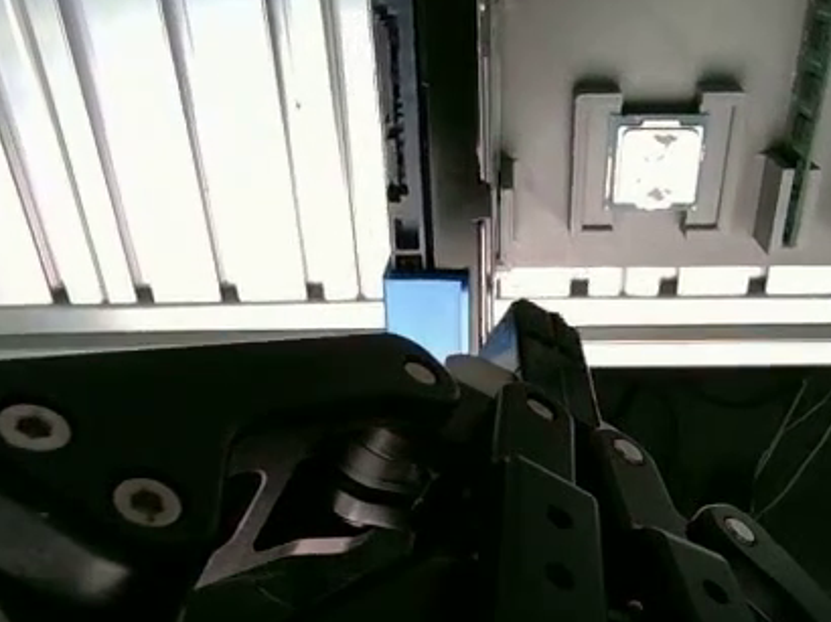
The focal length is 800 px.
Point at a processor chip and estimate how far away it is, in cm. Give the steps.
Location: (655, 157)
Opposite edges: (655, 210), (657, 119)
Size in pixels = √((657 - 655)² + (210 - 119)²) = 91 px
True size ≈ 3.4 cm
Depth = focal length × true size / size in pixels = 800 × 3.4 / 91 = 29.9 cm
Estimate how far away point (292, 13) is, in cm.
30.3
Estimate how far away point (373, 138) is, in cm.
32.8
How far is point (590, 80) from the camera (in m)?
0.305
